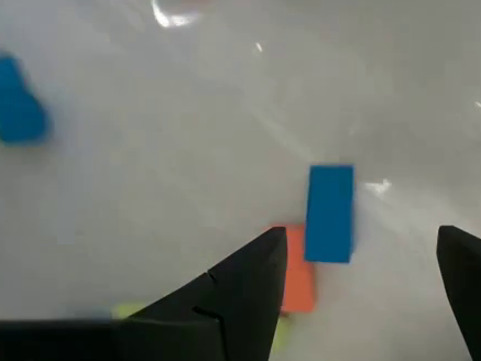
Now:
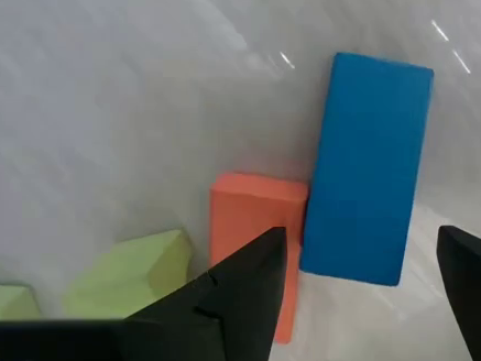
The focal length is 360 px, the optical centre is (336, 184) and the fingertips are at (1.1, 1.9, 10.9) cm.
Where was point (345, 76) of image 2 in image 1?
[315, 174]
